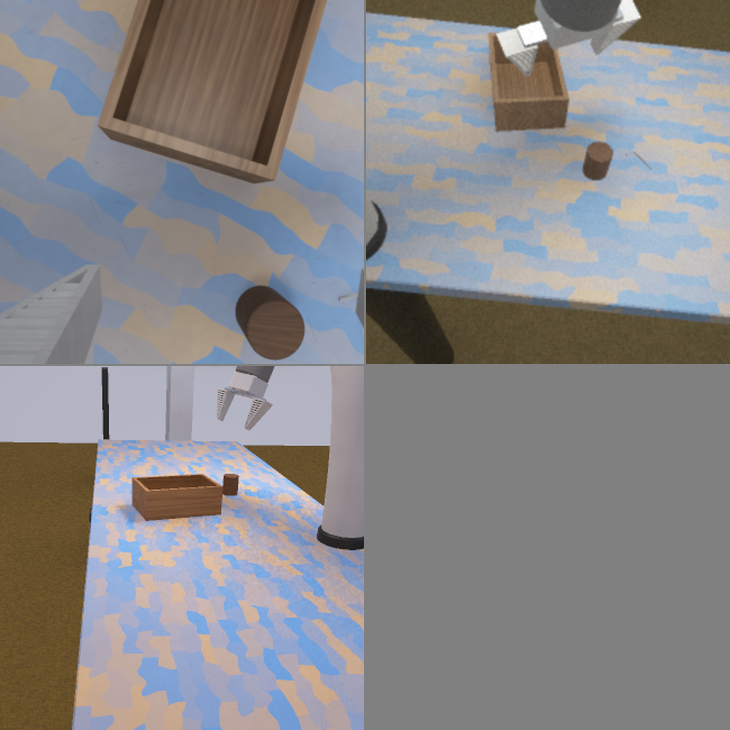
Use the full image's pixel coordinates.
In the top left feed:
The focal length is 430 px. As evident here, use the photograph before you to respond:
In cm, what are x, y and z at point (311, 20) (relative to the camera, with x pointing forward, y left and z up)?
(25.1, -7.7, 9.6)

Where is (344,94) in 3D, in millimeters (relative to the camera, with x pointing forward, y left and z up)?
(311, -120, 64)

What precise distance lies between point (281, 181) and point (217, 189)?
47 mm

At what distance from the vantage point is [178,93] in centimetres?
30.3

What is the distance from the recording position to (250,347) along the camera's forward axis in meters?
0.302

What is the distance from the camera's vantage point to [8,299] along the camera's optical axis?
0.972 feet

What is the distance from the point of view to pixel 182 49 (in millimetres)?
304

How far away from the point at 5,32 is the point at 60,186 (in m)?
0.114

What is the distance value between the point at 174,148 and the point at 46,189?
0.107m

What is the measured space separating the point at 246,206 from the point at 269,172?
0.207 feet

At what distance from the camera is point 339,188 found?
0.308 meters

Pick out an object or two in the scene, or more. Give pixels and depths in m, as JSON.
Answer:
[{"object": "cylinder", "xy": [270, 323], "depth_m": 0.259}, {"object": "bin", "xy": [216, 68], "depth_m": 0.304}]

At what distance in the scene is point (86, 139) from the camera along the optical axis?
0.991ft

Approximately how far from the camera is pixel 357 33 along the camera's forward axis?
313mm

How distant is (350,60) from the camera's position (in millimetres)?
312
